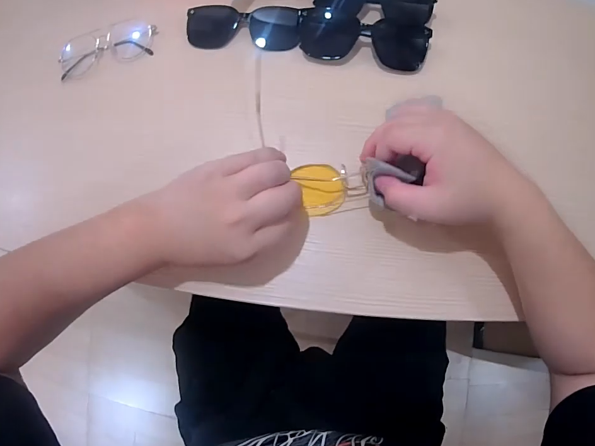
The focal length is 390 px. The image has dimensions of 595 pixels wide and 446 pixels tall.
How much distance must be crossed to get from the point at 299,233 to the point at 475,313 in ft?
0.595

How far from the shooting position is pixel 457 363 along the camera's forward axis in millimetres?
1028

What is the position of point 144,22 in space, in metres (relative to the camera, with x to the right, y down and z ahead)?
(-0.192, -0.238, 0.399)

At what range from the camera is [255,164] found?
0.282 meters

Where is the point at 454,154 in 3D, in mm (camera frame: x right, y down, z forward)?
(111, -48, 257)

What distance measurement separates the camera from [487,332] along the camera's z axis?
98.9cm

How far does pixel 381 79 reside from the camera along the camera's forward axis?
387 millimetres

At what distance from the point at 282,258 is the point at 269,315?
0.383 metres

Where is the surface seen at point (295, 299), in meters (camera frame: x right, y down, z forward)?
(-0.003, 0.068, 0.341)

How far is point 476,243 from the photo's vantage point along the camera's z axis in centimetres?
34.8

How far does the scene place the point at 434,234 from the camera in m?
0.354

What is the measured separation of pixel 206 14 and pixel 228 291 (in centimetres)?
30.9

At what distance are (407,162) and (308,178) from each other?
0.093m

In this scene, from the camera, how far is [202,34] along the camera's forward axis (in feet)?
1.299

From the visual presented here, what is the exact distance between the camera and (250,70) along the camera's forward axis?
0.393m

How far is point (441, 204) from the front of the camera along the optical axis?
0.883 feet
